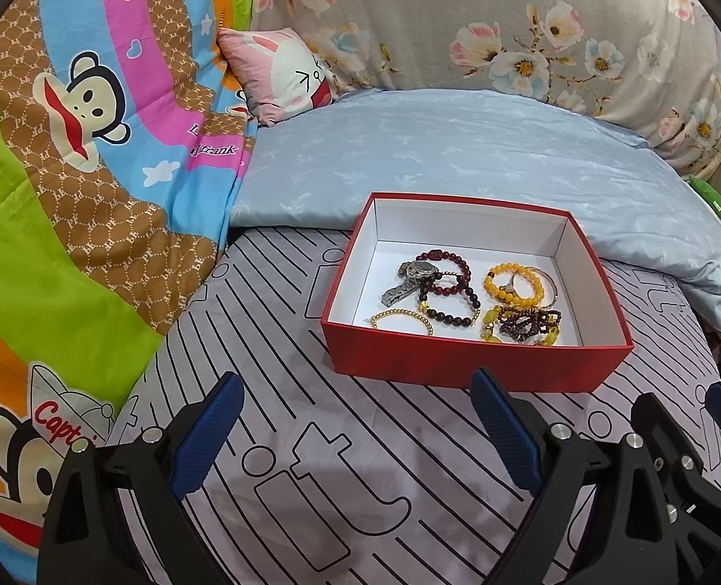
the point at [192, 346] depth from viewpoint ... 0.256 m
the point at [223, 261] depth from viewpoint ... 0.353 m
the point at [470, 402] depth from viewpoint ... 0.202 m
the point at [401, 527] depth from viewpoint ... 0.144 m
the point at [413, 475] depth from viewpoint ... 0.169 m
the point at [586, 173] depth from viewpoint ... 0.410 m
